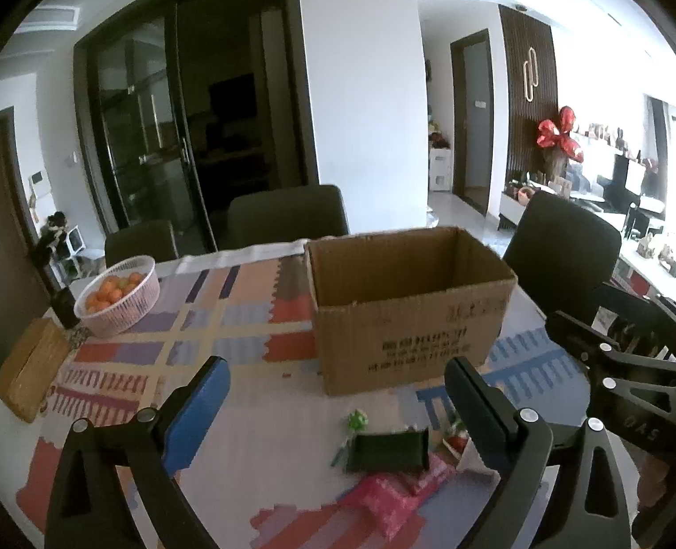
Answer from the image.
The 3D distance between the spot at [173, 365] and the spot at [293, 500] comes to 30.0 centimetres.
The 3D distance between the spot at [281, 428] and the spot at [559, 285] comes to 79.7 centimetres.
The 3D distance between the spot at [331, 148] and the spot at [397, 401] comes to 127.4 centimetres.
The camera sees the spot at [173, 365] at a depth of 38.3 centimetres.
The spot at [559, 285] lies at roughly 60.2 centimetres from the camera.
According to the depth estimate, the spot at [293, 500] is 21.3 centimetres from the camera.
